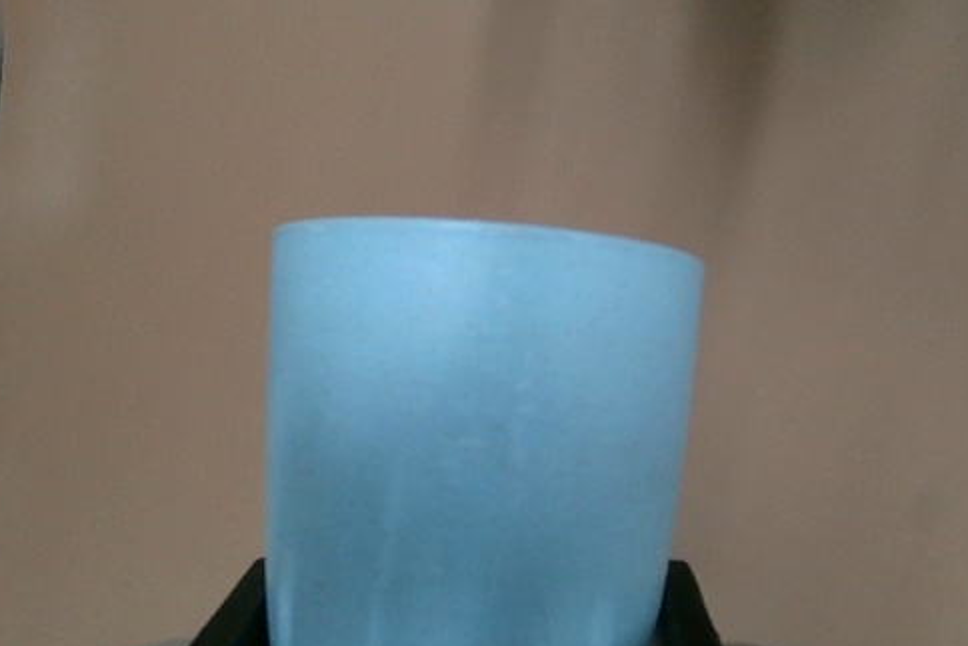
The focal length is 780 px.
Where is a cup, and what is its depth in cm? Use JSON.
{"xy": [479, 381], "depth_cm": 11.3}
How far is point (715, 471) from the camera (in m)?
0.48
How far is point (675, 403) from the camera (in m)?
0.13
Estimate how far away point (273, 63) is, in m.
0.47
